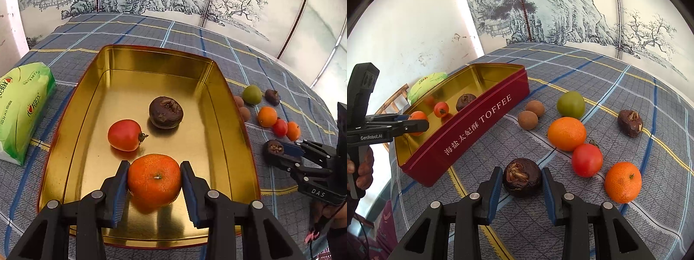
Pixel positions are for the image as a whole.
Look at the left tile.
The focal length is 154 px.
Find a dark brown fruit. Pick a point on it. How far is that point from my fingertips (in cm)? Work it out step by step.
Where the fingertips would meet: pixel (155, 165), depth ≈ 13.1 cm
Dark brown fruit: pixel (166, 116), depth ≈ 16.9 cm
Ahead = object depth - fingertip depth = 16.9 - 13.1 = 3.8 cm
Right of the fingertips ≈ 1.2 cm
Down from the fingertips ≈ -4.5 cm
Straight-line distance = √(ahead² + right² + down²) = √(3.8² + 1.2² + (-4.5)²) = 6.0 cm
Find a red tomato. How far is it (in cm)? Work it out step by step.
Location: (125, 134)
Opposite edges: (113, 123), (137, 147)
Span in pixels = √((137 - 113)² + (147 - 123)²) = 34 px
Actual span ≈ 3.4 cm
Depth = focal length · actual span / span in pixels = 154 · 3.4 / 34 = 15.4 cm
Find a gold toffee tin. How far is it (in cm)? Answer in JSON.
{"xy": [239, 131], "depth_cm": 14.7}
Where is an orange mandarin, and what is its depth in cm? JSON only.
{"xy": [154, 182], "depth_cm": 9.2}
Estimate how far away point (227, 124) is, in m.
0.17
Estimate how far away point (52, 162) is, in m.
0.10
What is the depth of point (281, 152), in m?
0.16
